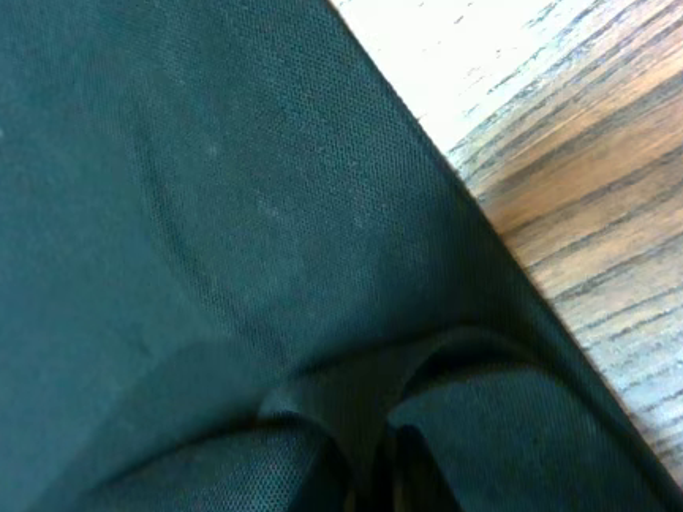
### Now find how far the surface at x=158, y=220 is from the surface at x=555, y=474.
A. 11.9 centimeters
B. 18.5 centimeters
A

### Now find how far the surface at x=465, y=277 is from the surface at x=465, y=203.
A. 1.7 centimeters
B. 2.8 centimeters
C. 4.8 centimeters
A

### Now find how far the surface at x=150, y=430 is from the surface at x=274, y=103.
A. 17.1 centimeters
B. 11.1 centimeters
B

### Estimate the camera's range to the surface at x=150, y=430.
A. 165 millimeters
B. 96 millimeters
A

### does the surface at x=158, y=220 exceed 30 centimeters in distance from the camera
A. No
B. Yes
A

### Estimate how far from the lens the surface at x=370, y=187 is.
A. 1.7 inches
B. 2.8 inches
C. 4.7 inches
C

